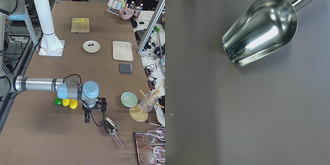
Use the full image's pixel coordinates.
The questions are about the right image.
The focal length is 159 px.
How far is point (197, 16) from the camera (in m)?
0.326
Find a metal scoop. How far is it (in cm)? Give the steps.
Position in the image: (259, 32)
Edge pixels: (248, 7), (285, 44)
Apparent size = sqrt((285 - 248)**2 + (44 - 7)**2) = 52 px
Physical size ~ 9.6 cm
Distance from the camera = focal length * physical size / apparent size = 159 * 9.6 / 52 = 29.4 cm
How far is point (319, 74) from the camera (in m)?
0.332
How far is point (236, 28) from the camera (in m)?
0.303
